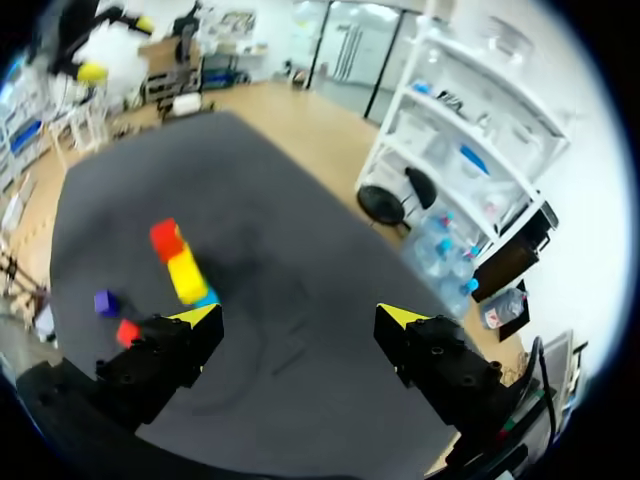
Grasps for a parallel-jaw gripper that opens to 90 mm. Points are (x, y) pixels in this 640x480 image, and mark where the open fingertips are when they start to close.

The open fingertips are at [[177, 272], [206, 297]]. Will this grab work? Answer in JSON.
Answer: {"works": false, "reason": "finger_hits_object"}

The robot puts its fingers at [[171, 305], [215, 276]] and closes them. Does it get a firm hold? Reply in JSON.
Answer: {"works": true}

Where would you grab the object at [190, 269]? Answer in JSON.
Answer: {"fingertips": [[172, 292], [209, 276]]}

